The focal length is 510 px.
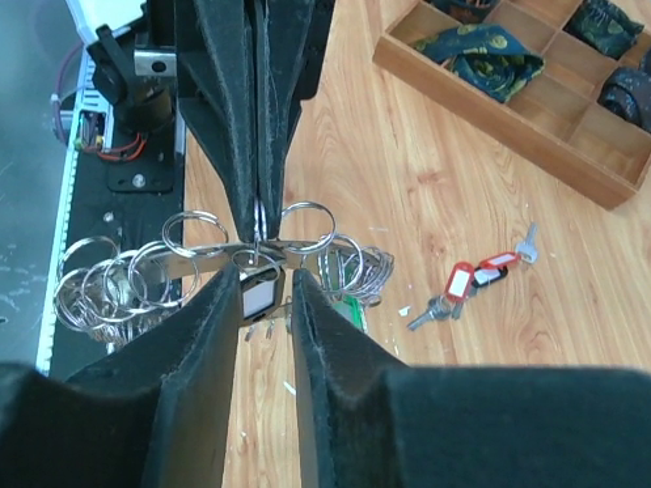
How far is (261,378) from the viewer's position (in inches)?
19.17

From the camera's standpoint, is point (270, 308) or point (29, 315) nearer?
point (270, 308)

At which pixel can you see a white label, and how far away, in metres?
[261, 296], 0.176 metres

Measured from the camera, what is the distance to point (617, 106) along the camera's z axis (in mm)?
615

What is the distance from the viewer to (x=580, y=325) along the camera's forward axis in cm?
56.5

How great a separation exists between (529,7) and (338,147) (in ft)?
1.253

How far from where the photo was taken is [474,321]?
1.793 ft

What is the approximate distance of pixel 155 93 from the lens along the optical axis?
49.5 cm

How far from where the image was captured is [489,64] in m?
0.622

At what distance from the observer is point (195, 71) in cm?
18.2

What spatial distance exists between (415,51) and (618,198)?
29.1cm

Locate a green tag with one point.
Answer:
[349,313]

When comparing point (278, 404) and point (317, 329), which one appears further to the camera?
point (278, 404)

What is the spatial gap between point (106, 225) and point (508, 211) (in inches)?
17.72

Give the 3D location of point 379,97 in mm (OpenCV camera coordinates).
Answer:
(67, -186, 644)

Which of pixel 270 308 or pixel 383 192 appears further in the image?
pixel 383 192

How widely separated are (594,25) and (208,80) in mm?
655

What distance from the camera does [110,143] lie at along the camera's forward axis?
1.800ft

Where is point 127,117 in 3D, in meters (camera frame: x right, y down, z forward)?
(-0.209, -0.134, 0.516)
